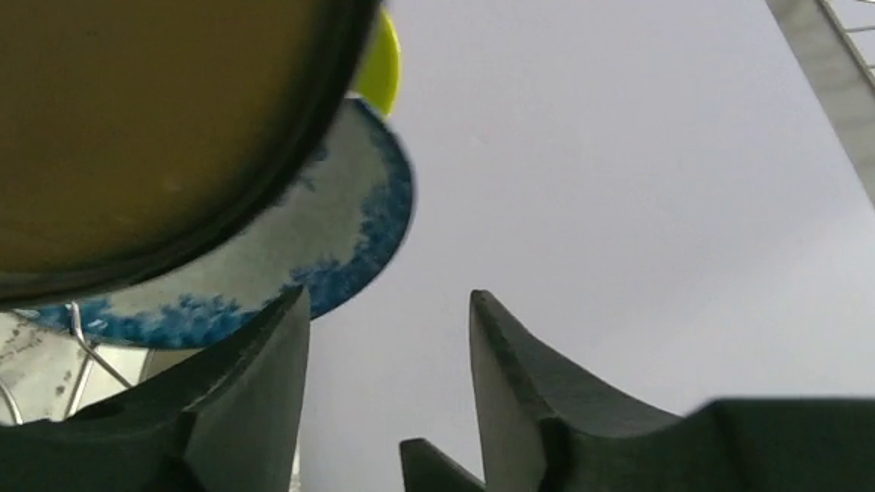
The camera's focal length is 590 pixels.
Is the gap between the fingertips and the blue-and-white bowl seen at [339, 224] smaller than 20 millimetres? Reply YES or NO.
NO
